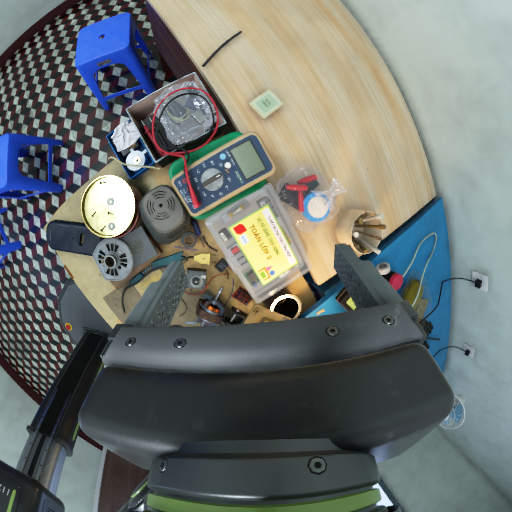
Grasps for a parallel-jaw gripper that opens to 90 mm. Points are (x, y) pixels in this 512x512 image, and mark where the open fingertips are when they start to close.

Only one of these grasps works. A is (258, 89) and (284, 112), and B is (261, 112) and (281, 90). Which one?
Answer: A

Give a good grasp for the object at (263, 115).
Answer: [[255, 92], [277, 115]]

